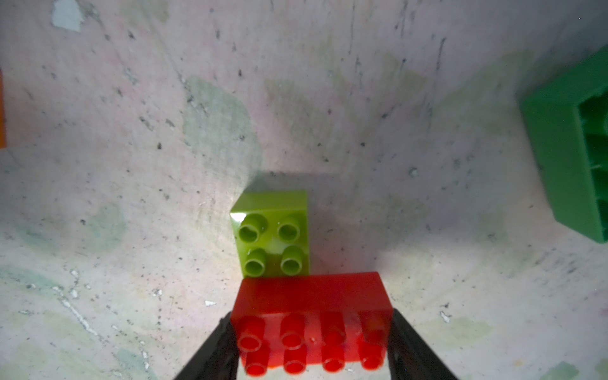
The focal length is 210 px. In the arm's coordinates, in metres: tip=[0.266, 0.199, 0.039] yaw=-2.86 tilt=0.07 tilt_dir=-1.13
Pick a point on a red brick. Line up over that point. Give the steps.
Red brick: pixel (312, 292)
Where the gripper would land: (308, 318)
Offset right in the image ~ 0.001 m
Offset up in the image ~ 0.018 m
Image right, in the arm's axes = (cos(yaw), sin(yaw)) = (cos(-2.86), sin(-2.86)) = (-0.961, -0.278)
Image up, in the arm's axes = (-sin(yaw), cos(yaw)) = (0.278, -0.961)
Move = offset right * image right + offset up * image up = 0.001 * (-0.961, -0.278) + 0.018 * (0.278, -0.961) = (0.004, -0.018) m
Target = tip + move = (0.266, 0.199) + (0.004, -0.018) = (0.270, 0.181) m
Distance to move = sqrt(0.004**2 + (-0.018)**2) = 0.018 m
Lined up before moving (within 0.02 m)? 0.018 < 0.02, so yes
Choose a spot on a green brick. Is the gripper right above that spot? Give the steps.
Green brick: pixel (559, 148)
Where the gripper would land: (308, 318)
Offset right in the image ~ 0.097 m
Offset up in the image ~ 0.068 m
Image right, in the arm's axes = (cos(yaw), sin(yaw)) = (cos(-2.86), sin(-2.86)) = (-0.961, -0.278)
Image up, in the arm's axes = (-sin(yaw), cos(yaw)) = (0.278, -0.961)
Move = offset right * image right + offset up * image up = 0.097 * (-0.961, -0.278) + 0.068 * (0.278, -0.961) = (-0.074, -0.092) m
Target = tip + move = (0.266, 0.199) + (-0.074, -0.092) = (0.192, 0.107) m
Distance to move = sqrt((-0.074)**2 + (-0.092)**2) = 0.118 m
Lined up (within 0.02 m)? 0.118 >= 0.02, so no
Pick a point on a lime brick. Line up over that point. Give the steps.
Lime brick: pixel (273, 230)
Where the gripper would land: (308, 318)
Offset right in the image ~ -0.015 m
Offset up in the image ~ 0.040 m
Image right, in the arm's axes = (cos(yaw), sin(yaw)) = (cos(-2.86), sin(-2.86)) = (-0.961, -0.278)
Image up, in the arm's axes = (-sin(yaw), cos(yaw)) = (0.278, -0.961)
Move = offset right * image right + offset up * image up = -0.015 * (-0.961, -0.278) + 0.040 * (0.278, -0.961) = (0.026, -0.034) m
Target = tip + move = (0.266, 0.199) + (0.026, -0.034) = (0.292, 0.165) m
Distance to move = sqrt(0.026**2 + (-0.034)**2) = 0.043 m
Lined up before moving (within 0.02 m)? 0.043 >= 0.02, so no
